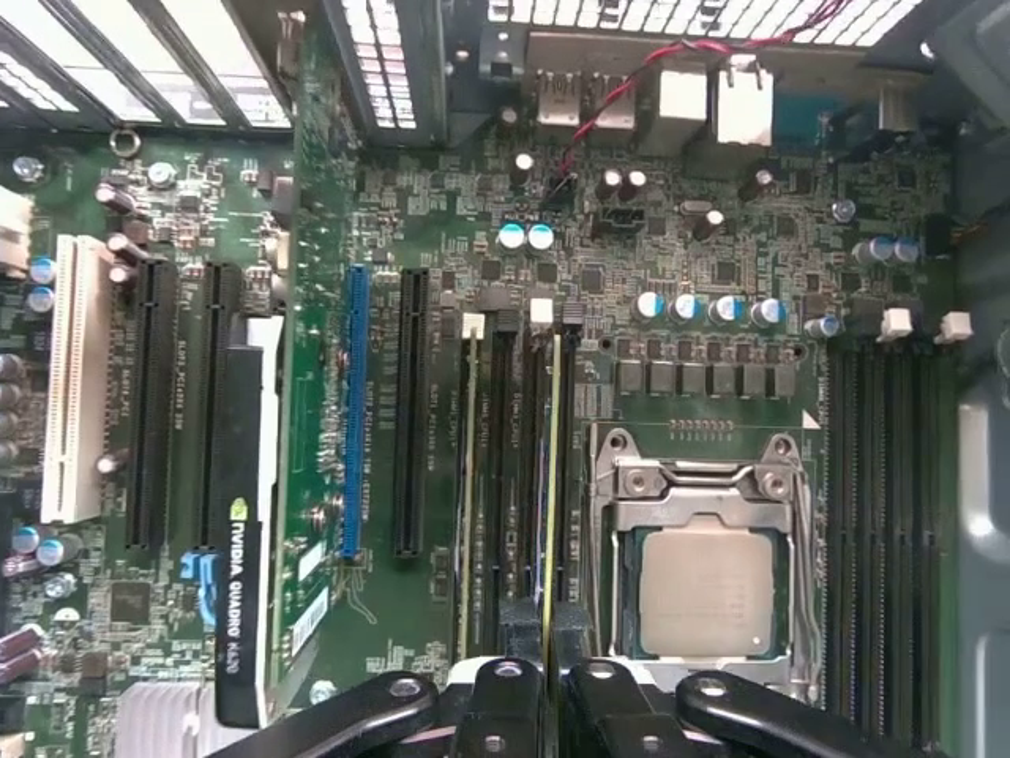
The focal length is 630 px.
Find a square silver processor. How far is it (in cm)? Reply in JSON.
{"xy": [706, 588], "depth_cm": 19.9}
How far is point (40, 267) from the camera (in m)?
0.190
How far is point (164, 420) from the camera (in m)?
0.195
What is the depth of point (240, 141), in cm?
20.5
